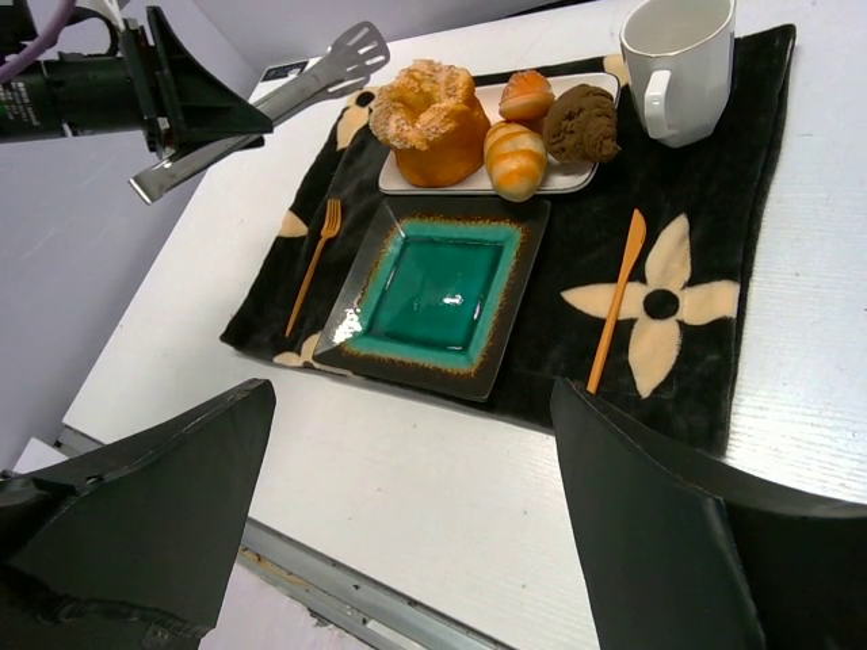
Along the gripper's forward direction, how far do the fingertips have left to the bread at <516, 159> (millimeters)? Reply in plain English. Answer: Ignoring sideways offset, the bread at <516, 159> is ahead of the fingertips along the gripper's pointing direction by 353mm.
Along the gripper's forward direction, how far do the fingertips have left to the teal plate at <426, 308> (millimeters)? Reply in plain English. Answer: Ignoring sideways offset, the teal plate at <426, 308> is ahead of the fingertips along the gripper's pointing direction by 272mm.
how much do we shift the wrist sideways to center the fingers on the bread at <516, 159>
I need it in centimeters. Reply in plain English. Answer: With respect to the gripper tips, the lateral displacement of the bread at <516, 159> is 8.0cm right.
